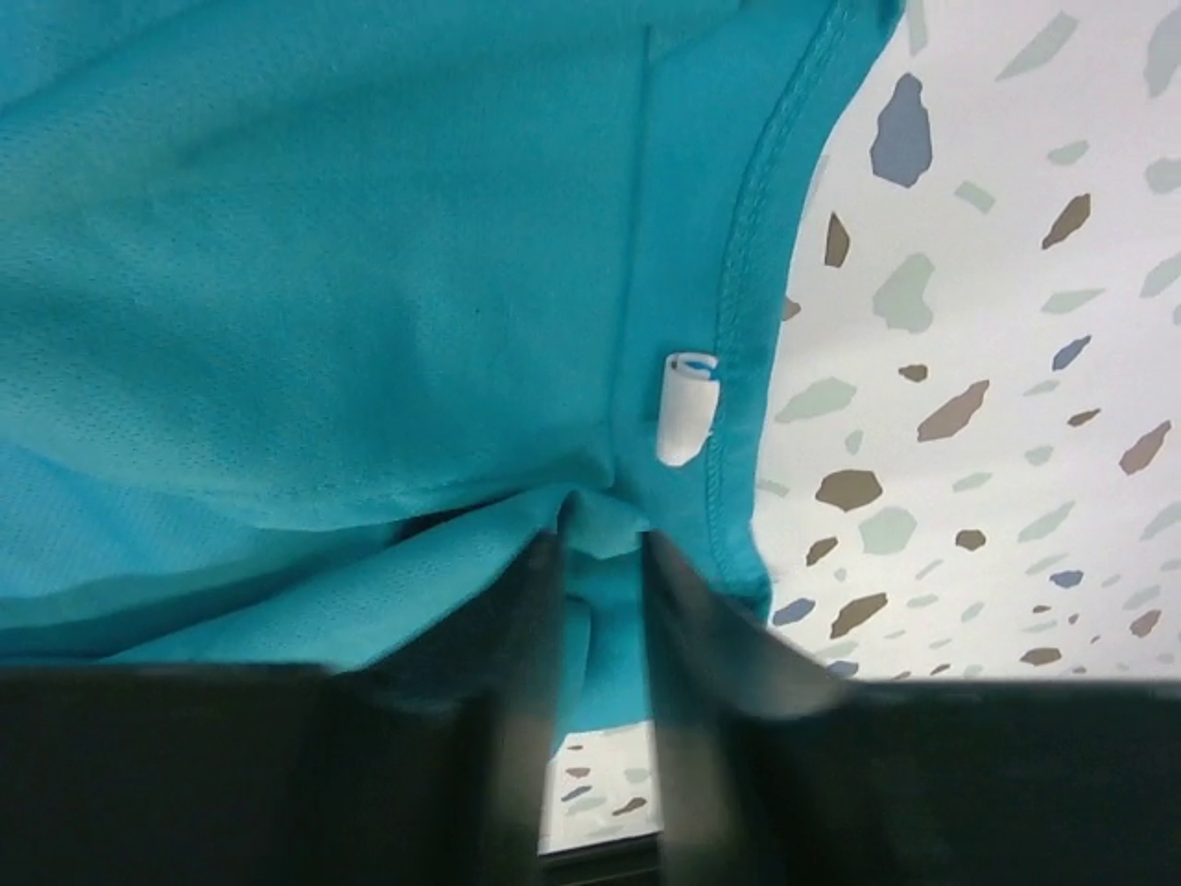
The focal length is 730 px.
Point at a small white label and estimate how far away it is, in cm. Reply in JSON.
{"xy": [683, 407], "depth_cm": 16.8}
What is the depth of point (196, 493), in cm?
15.2
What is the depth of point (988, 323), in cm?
17.6
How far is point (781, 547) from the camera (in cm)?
22.1
